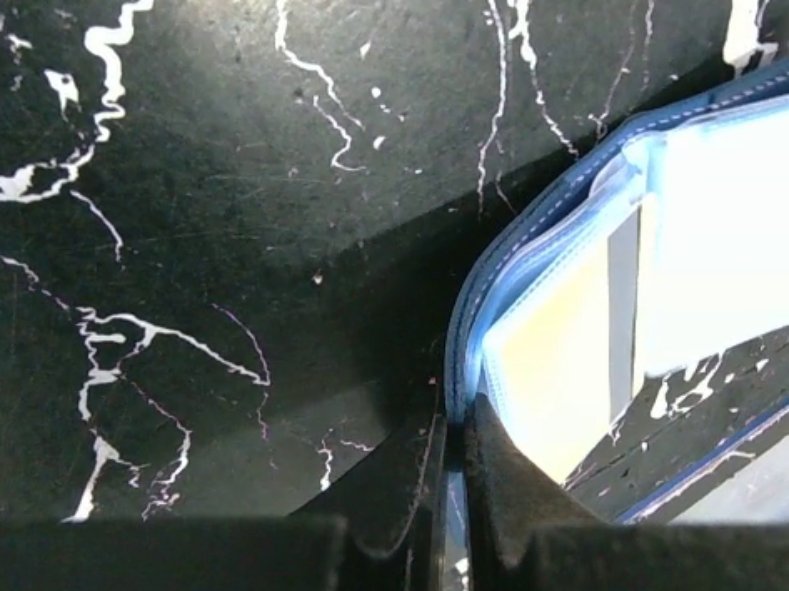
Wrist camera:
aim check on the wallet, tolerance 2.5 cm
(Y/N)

N

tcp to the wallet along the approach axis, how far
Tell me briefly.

About 4.0 cm along the axis.

